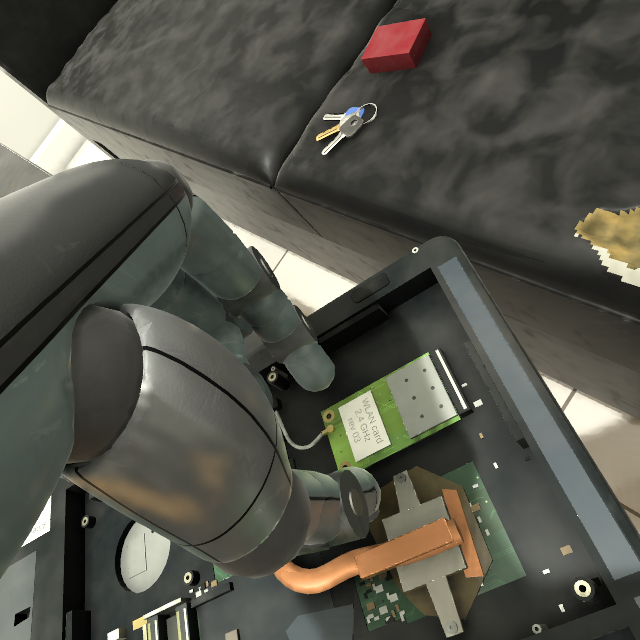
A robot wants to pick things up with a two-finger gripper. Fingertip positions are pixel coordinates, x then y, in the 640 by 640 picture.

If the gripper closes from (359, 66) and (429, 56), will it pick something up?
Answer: Yes

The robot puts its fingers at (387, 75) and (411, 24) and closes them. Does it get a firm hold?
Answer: Yes

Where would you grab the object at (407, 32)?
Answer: [[370, 85], [408, 19]]

